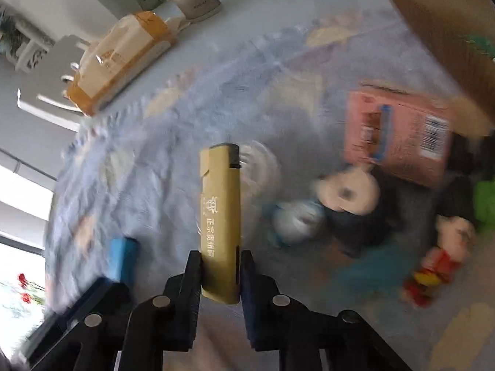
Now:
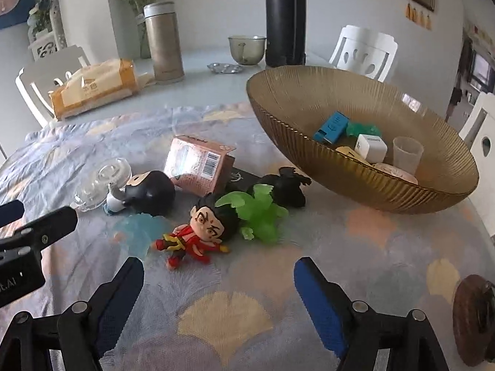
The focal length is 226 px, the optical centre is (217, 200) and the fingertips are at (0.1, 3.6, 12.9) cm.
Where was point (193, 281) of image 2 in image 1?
[441, 311]
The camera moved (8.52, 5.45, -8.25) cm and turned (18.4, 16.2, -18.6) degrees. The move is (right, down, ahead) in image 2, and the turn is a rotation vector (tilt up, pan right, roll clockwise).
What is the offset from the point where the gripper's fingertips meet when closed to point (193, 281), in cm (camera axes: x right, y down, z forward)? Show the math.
Same point in image 1: (441, 311)
Lens distortion: too large to triangulate
Depth ≈ 14.3 cm
Right of the camera ≈ -1.6 cm
Down from the camera ≈ 5.4 cm
Offset = (right, down, depth) − fingertips = (-1.6, 5.4, 14.3) − (0.1, 3.6, 12.9) = (-1.7, 1.8, 1.4) cm
Between the fingers? no
